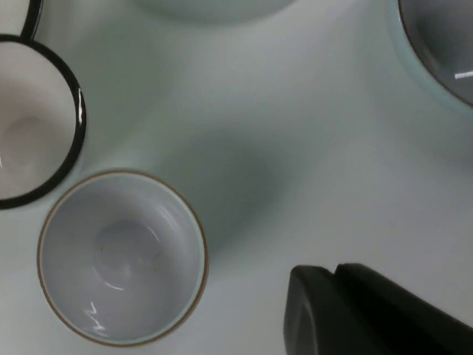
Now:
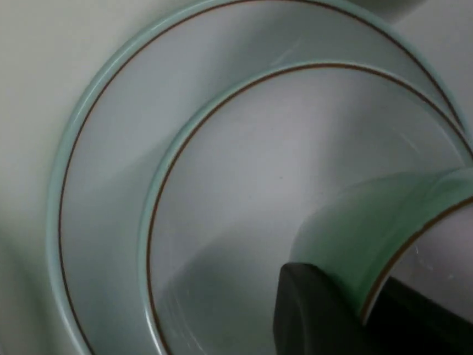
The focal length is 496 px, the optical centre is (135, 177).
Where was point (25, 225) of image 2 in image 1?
out of view
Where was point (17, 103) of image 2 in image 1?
out of view
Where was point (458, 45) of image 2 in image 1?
out of view
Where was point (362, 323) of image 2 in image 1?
on the gripper
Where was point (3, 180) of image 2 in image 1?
out of view
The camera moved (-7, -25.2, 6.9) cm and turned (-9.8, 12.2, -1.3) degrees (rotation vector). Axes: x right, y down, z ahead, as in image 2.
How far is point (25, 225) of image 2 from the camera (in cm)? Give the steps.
Same point in image 1: out of view, so can't triangulate
Depth by eye ≈ 19.9 cm
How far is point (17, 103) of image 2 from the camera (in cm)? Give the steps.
Same point in image 1: out of view, so can't triangulate
Depth by eye ≈ 19.9 cm
